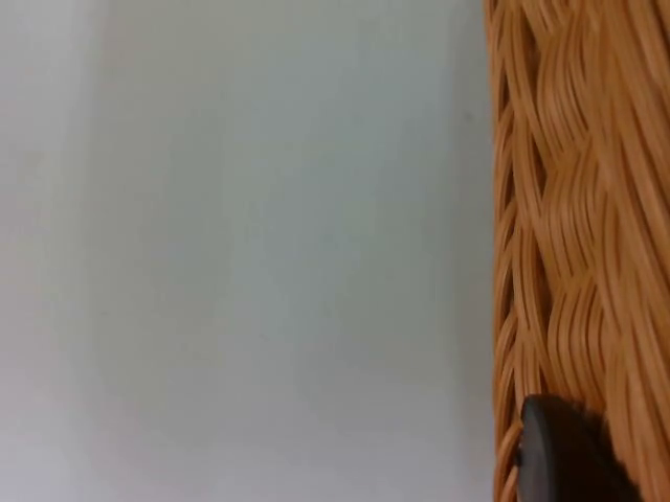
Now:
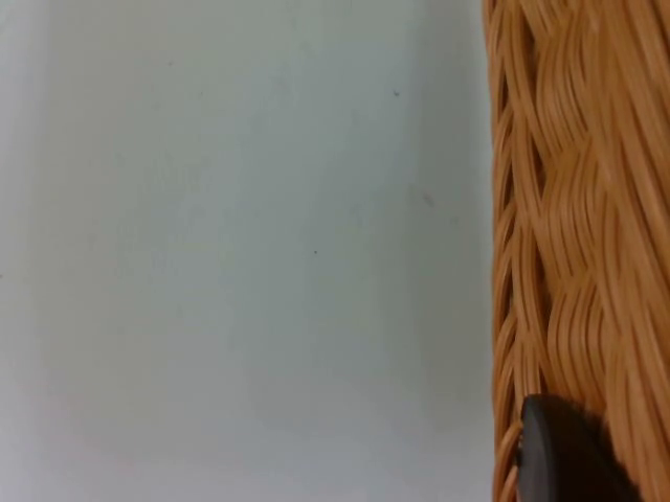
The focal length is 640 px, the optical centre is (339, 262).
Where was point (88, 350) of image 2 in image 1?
[175, 377]
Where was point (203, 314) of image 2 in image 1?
[278, 338]
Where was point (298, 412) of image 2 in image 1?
[371, 430]
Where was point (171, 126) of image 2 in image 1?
[242, 161]
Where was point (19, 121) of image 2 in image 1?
[106, 167]
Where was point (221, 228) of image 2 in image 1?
[291, 256]
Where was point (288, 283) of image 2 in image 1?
[356, 306]
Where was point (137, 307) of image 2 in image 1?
[218, 335]
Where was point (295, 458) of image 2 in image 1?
[369, 474]
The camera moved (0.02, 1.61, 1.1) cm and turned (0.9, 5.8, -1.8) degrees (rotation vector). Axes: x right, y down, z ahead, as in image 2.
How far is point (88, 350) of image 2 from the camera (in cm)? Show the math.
Match in image 1: (175, 377)
Lens distortion: small
Corrected for the turn = (175, 377) rotated by (-0.9, -5.8, 1.8) degrees = (99, 385)
Disparity in y = 385 - 350 = 35 px
Pixels from centre = 385 - 262 = 123 px
Depth = (focal length * move down - pixels from centre * move ahead) / disparity = (640 * 1.61 - 123 * 1.1) / 35 = (1030.4 - 135.3) / 35 = 895.1 / 35 = 25.6 cm
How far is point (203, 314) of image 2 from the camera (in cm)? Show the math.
Match in image 1: (278, 338)
Lens distortion: small
Corrected for the turn = (278, 338) rotated by (-0.9, -5.8, 1.8) degrees = (209, 346)
Disparity in y = 346 - 314 = 32 px
Pixels from centre = 346 - 262 = 84 px
Depth = (focal length * move down - pixels from centre * move ahead) / disparity = (640 * 1.61 - 84 * 1.1) / 32 = (1030.4 - 92.4) / 32 = 938 / 32 = 29.3 cm
